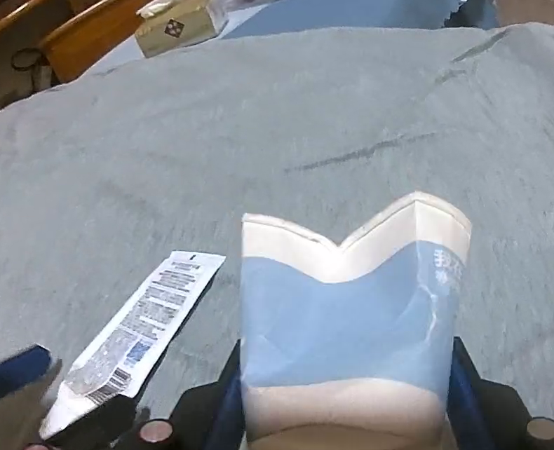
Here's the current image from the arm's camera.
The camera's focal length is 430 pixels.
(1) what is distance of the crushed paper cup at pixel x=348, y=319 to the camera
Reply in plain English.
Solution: Its depth is about 10.4 cm.
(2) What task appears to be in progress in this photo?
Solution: The gripper appears to be grasping a paper cup in order to pick it up or move it.
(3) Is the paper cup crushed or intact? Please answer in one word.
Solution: Crushed
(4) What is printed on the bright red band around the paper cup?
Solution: The band around the paper cup is light blue, not red.
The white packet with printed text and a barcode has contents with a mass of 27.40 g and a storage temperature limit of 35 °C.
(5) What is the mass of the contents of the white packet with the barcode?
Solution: 27.40 g
